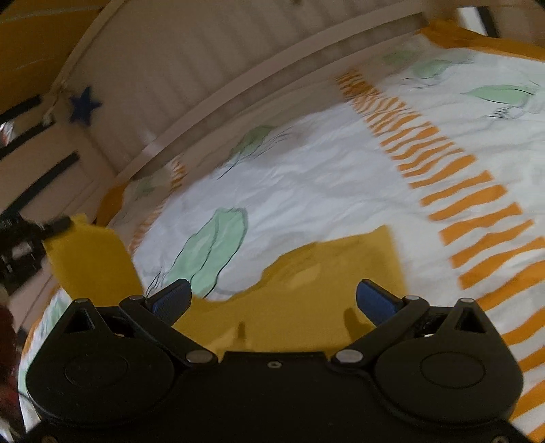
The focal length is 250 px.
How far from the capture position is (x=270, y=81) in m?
0.965

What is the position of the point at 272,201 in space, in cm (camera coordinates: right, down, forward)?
(-0.5, -3.8, 45.1)

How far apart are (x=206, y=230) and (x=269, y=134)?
0.407 metres

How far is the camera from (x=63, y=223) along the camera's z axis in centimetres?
19.8

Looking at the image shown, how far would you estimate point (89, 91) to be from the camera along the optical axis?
989 mm

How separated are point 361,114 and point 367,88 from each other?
0.706 feet

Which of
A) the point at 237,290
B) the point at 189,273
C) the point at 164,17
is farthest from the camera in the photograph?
the point at 164,17

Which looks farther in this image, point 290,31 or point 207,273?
point 290,31

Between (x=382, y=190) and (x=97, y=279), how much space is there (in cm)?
34.9

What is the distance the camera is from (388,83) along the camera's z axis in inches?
22.30

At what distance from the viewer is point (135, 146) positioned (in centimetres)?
119.7

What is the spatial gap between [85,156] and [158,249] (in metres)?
1.018

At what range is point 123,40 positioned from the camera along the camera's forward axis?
84.2cm

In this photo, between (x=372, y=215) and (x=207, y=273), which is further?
(x=207, y=273)

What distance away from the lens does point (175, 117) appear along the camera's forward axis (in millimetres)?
1097

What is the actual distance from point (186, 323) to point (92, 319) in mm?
292

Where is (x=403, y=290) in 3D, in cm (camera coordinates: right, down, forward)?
(10.8, 5.7, 19.1)

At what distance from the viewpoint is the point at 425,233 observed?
22.0cm

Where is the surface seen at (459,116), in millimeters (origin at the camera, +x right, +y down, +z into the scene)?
(294, -170, 303)

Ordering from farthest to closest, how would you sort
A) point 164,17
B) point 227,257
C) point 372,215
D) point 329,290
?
point 164,17, point 227,257, point 372,215, point 329,290

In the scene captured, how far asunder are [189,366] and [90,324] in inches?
1.64

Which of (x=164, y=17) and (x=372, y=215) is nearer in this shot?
(x=372, y=215)

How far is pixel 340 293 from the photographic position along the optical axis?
226 mm
